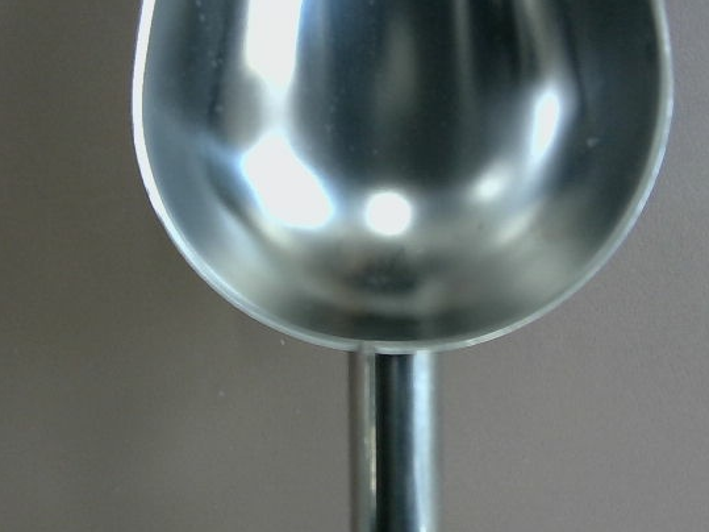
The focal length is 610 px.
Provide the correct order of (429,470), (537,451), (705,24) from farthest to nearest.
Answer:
(537,451) > (705,24) > (429,470)

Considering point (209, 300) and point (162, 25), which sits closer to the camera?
point (162, 25)

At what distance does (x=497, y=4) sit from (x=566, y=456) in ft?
0.481

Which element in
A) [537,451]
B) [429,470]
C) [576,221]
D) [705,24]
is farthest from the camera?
[537,451]

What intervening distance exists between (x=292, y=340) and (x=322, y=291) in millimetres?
78

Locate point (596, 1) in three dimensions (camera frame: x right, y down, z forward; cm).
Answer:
(5.6, -6.1, 14.0)

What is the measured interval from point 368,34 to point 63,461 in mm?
180

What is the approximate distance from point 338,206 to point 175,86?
0.043 meters

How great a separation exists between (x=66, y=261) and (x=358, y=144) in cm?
11.9

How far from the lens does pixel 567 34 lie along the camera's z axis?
0.139 meters

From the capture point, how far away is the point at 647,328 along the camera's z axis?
19.8 cm

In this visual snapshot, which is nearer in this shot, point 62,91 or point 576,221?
point 576,221

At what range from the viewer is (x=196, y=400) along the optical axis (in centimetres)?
20.8

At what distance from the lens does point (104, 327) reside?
0.671 feet

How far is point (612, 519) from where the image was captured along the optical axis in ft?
0.694

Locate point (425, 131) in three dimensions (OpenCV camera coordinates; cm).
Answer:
(1.6, -3.1, 13.7)

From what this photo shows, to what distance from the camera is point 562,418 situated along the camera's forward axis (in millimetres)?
205

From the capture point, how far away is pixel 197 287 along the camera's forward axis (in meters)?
0.201

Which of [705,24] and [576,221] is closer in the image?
[576,221]

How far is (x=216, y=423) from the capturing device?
21.0cm

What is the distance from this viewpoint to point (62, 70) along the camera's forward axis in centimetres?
18.8

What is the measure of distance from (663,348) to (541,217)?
0.306 feet

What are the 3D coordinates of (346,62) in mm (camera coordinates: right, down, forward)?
(-2, -46, 136)
